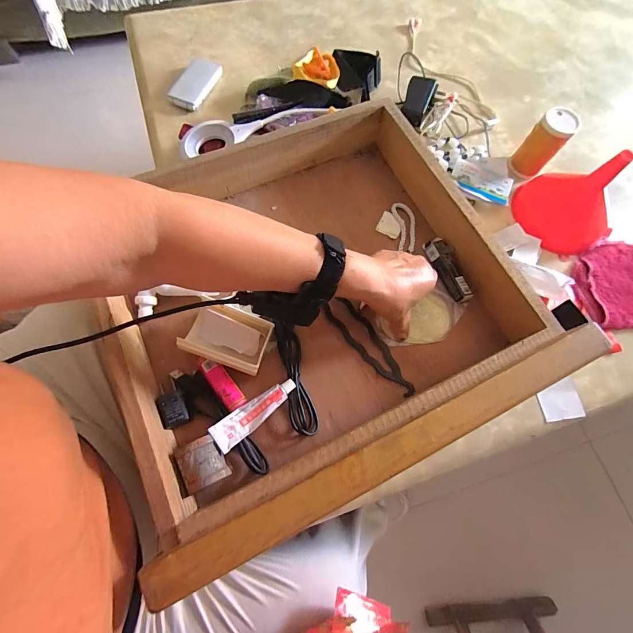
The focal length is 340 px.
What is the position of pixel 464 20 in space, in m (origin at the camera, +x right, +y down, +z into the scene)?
(0.306, -0.610, 0.693)

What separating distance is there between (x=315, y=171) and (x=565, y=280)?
39.6cm

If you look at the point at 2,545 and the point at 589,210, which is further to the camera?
the point at 589,210

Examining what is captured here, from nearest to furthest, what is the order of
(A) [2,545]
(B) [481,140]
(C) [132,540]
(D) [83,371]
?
(A) [2,545] → (C) [132,540] → (D) [83,371] → (B) [481,140]

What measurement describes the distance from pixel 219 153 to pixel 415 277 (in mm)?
285

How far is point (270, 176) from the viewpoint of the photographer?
1.605 feet

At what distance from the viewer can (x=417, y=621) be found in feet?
2.639

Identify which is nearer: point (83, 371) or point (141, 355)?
point (141, 355)

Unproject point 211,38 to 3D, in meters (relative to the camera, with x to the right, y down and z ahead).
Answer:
(-0.192, -0.509, 0.615)

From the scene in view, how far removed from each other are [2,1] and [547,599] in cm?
238.4

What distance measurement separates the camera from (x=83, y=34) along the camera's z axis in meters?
1.252

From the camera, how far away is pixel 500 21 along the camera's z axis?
70.3 centimetres

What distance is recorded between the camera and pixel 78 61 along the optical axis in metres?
1.360

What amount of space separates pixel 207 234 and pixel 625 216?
2.185 ft

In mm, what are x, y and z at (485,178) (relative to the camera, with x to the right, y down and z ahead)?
(263, -215, 520)

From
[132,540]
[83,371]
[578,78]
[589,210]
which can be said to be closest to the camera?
[132,540]

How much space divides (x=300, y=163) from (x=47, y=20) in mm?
1292

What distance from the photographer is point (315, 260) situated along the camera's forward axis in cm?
28.3

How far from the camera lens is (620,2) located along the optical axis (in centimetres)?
74.9

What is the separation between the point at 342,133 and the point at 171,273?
35.1 cm

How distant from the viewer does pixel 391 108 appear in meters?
0.473

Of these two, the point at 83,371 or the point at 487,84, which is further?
the point at 487,84

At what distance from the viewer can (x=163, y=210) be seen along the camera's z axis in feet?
0.717
